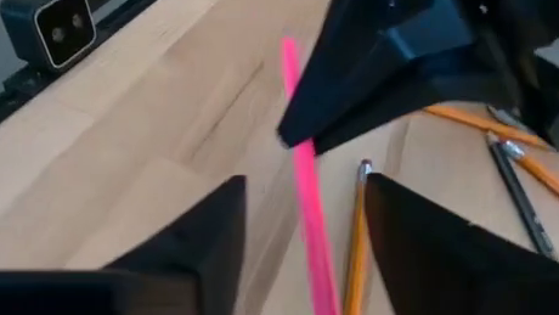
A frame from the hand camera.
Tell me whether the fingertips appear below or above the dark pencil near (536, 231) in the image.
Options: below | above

above

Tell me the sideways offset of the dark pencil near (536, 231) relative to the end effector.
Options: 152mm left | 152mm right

152mm right

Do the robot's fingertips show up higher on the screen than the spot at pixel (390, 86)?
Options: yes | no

no

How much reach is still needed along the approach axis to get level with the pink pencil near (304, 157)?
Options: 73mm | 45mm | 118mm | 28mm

45mm

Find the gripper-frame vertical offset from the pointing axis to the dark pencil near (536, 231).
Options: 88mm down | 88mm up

88mm down

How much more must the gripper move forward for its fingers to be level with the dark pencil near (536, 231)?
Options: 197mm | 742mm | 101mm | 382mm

101mm

